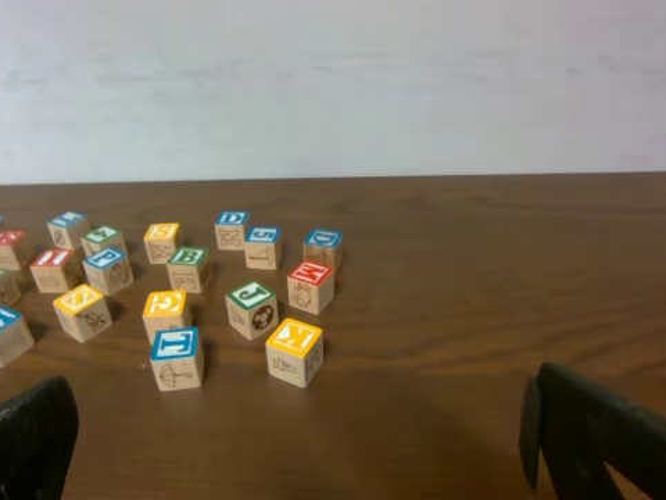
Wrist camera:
1. distance the spot at (93, 265) and the spot at (174, 425)
[a] 377 mm
[b] 178 mm
b
2. What's the distance from my viewpoint to the spot at (93, 265)?
[a] 381 mm
[b] 651 mm
a
3. Can you tell how far the spot at (486, 167) is from the camera?
[a] 946 mm
[b] 622 mm
b
4. Does the spot at (317, 368) fall at a range of less than 590 mm from the camera?
[a] Yes
[b] No
a
5. Does the spot at (396, 357) appear deeper in the image than the spot at (126, 202)?
[a] Yes
[b] No
b
6. distance from the spot at (218, 422) to the spot at (317, 368)?
[a] 214 mm
[b] 76 mm
[c] 128 mm
[d] 46 mm
b
